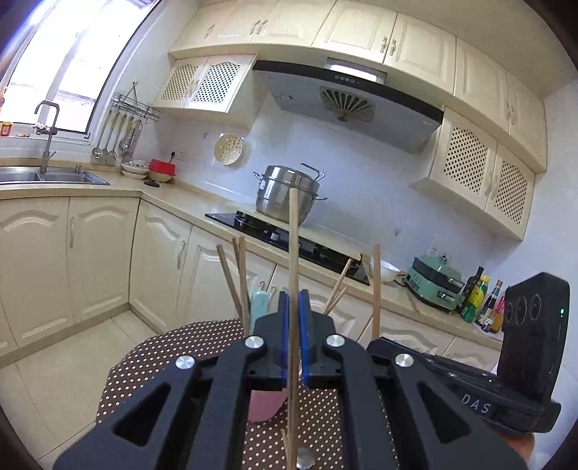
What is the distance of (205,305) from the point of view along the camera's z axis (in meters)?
0.923

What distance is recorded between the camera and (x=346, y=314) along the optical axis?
77.1 cm

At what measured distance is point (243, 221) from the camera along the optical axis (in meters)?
1.065

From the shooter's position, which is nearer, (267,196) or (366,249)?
(267,196)

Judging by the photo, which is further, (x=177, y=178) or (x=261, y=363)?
(x=177, y=178)

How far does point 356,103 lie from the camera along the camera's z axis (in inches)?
35.88

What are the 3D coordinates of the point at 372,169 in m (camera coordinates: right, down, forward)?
(0.483, -0.434, 1.210)

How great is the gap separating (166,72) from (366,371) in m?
1.950

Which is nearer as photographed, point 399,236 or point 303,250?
point 303,250

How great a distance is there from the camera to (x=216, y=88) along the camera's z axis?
1.064m

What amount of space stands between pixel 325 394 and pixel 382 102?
3.352 feet

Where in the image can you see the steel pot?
[284, 197]

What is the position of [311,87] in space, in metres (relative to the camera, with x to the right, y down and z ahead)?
(0.101, -0.743, 0.881)

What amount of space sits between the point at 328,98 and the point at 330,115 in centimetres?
16.7

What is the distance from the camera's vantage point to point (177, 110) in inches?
47.06

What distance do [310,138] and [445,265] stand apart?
41.26 inches

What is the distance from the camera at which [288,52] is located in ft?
2.931

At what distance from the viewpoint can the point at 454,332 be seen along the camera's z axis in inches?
26.40
